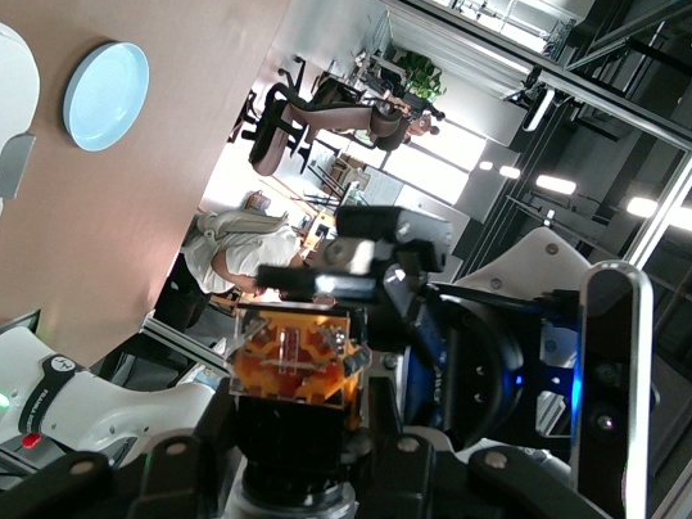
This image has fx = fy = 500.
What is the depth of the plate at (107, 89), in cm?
78.9
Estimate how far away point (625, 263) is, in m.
0.178
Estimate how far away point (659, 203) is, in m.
1.308
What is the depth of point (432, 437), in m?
0.169
